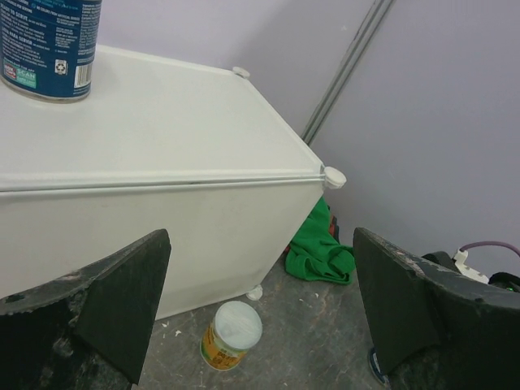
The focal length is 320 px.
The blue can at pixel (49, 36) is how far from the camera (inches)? Roughly 11.4 in.
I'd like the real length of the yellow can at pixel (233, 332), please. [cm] I make the yellow can at pixel (233, 332) about 10.8 cm.
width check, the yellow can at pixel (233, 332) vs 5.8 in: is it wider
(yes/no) No
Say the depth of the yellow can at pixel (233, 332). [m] Somewhere near 0.462 m.
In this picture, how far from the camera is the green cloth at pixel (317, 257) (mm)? I'd estimate 716 mm.
